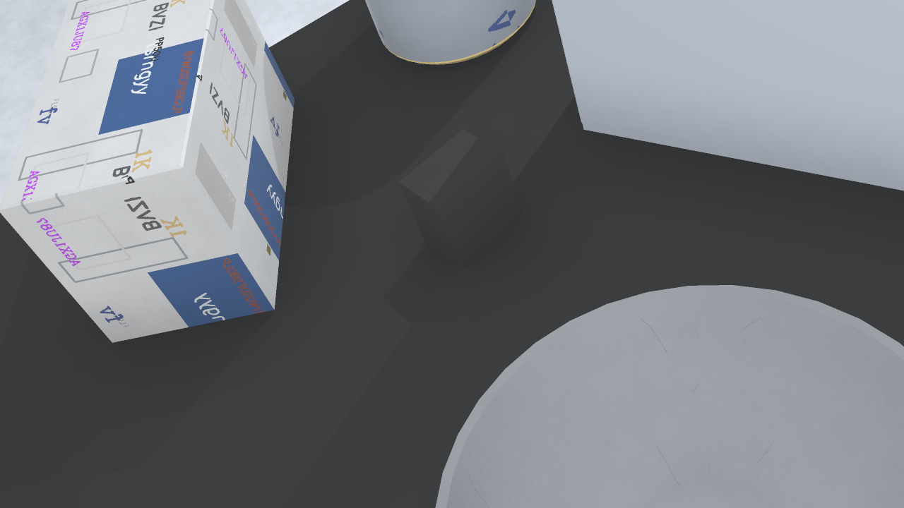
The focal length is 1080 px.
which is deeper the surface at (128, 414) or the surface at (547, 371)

the surface at (128, 414)

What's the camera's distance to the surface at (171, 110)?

14.4 inches

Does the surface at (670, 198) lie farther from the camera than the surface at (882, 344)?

yep

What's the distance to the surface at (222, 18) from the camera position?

16.2 inches

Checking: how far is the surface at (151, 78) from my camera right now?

15.0 inches

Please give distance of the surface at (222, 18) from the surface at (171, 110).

2.4 inches

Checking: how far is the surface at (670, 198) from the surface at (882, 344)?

4.8 inches

